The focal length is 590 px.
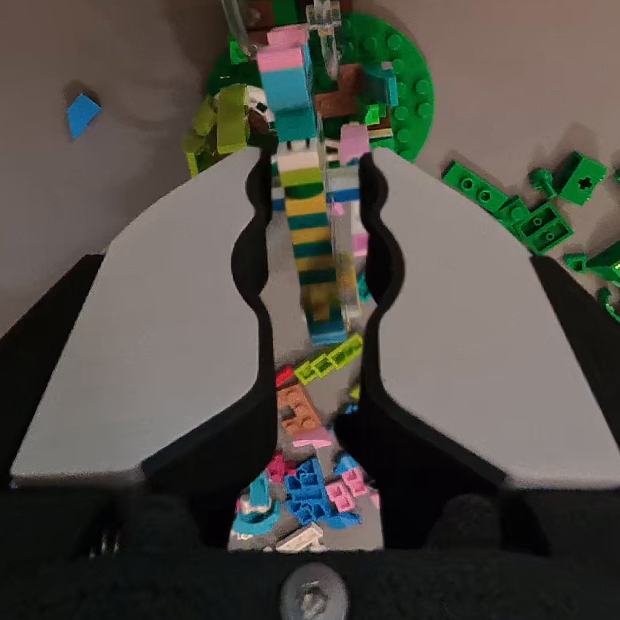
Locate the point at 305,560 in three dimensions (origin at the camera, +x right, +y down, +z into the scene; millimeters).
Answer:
(0, 21, 58)

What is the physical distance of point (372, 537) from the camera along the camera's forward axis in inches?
12.43

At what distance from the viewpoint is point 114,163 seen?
8.41 inches

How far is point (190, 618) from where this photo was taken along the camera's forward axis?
0.180ft

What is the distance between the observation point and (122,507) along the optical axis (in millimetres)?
68

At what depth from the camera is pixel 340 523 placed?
0.302 metres

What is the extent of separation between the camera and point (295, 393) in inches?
10.32

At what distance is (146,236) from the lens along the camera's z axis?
0.099 metres

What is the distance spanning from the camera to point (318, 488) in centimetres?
29.2

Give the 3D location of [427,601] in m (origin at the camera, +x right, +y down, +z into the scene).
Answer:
(0.010, 0.024, 0.056)

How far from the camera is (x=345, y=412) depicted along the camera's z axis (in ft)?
0.894
